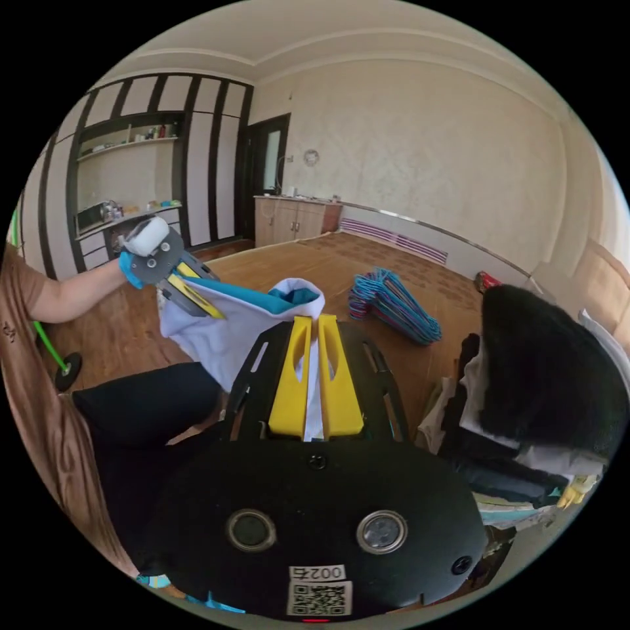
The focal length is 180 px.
### How far is the spot at pixel (x=388, y=168) from where the picture was taken? (Unit: inches)
Approximately 61.4 inches.

### Compute the depth of the spot at pixel (x=396, y=288) in camera coordinates. (Unit: inches)
Approximately 29.8 inches.

### From the camera's point of view, is the spot at pixel (x=399, y=332) more than 20 inches away?
Yes.

### What's the depth to the spot at pixel (x=376, y=412)? (Unit: inches)
Approximately 2.5 inches.

### Of the spot at pixel (x=432, y=176) and the spot at pixel (x=369, y=378), which lies nearer to the camera?
The spot at pixel (x=369, y=378).

### What's the straight distance from the spot at pixel (x=388, y=168) over to the spot at pixel (x=396, y=288)? (Unit: inches)
Approximately 71.2 inches.

